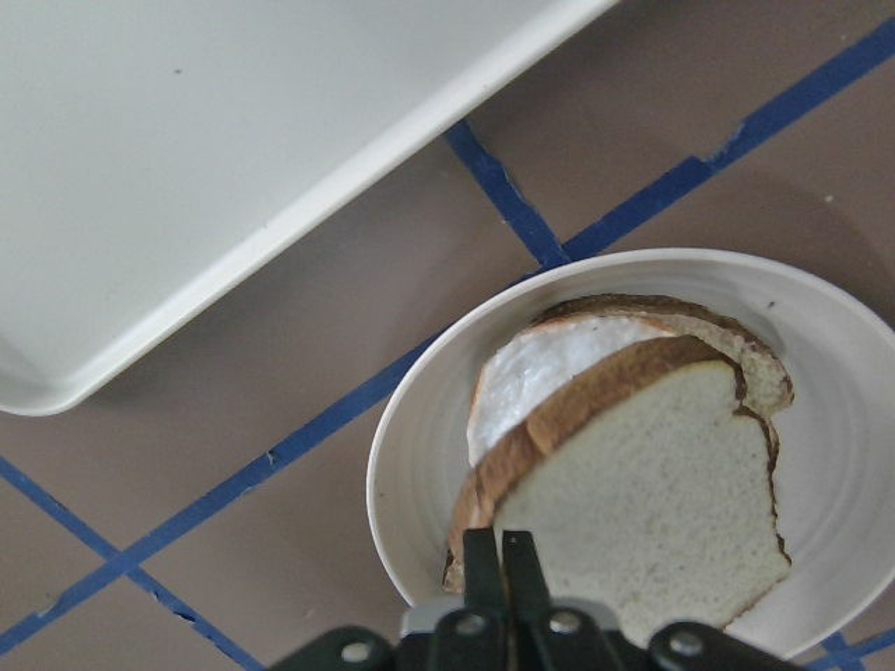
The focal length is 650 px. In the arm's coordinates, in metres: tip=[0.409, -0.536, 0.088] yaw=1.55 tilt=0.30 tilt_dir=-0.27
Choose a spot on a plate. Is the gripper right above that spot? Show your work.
Plate: pixel (834, 345)
Spot straight below the gripper: (498, 507)
Error right in the image ≈ 0.108 m
Error up in the image ≈ 0.027 m
Image right, in the arm's axes = (cos(yaw), sin(yaw)) = (cos(1.55), sin(1.55)) = (0.021, 1.000)
Image up, in the arm's axes = (-sin(yaw), cos(yaw)) = (-1.000, 0.021)
Move = error right × image right + error up × image up = 0.108 × (0.021, 1.000) + 0.027 × (-1.000, 0.021) = (-0.025, 0.109) m
Goal = tip + move = (0.409, -0.536) + (-0.025, 0.109) = (0.384, -0.427) m
Length of the move = √((-0.025)² + 0.109²) = 0.112 m
Lined up (within 0.02 m)? 0.112 ≥ 0.02, so no
